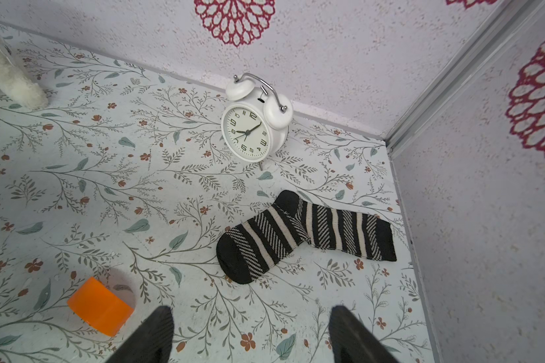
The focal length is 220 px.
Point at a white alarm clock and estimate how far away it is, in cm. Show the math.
Pixel: (258, 116)
Endpoints: (243, 160), (265, 81)
Span in pixels = sqrt((265 - 243)^2 + (160 - 81)^2) = 82 px
True span ≈ 13.1 cm
Depth = focal length * true span / span in pixels = 220 * 13.1 / 82 = 35.1 cm
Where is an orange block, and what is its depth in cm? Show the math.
Pixel: (94, 302)
Endpoints: (77, 289), (122, 325)
Span in pixels = sqrt((122 - 77)^2 + (325 - 289)^2) = 58 px
True span ≈ 6.1 cm
Depth = focal length * true span / span in pixels = 220 * 6.1 / 58 = 23.1 cm
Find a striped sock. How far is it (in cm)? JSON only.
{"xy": [258, 242], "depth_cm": 34.0}
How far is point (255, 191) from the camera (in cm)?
39.8
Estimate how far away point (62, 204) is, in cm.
31.9
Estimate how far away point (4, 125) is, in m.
0.369
